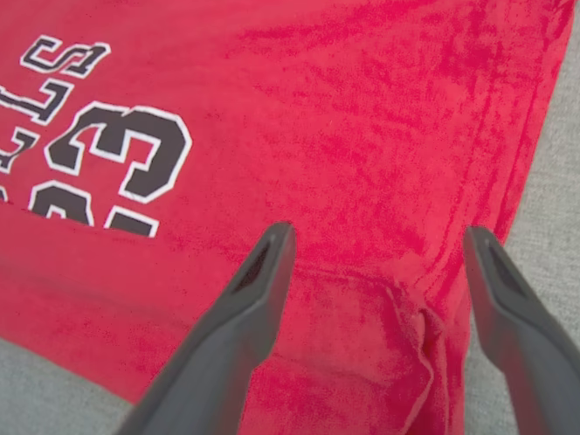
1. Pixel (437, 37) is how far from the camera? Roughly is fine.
18 centimeters
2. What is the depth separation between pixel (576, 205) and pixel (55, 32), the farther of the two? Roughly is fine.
13 centimeters
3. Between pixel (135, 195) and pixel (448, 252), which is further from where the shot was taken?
pixel (135, 195)
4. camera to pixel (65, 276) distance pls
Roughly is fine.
22 centimeters
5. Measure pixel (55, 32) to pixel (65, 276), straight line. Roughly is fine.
16 centimeters
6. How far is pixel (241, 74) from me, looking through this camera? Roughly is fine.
21 centimeters
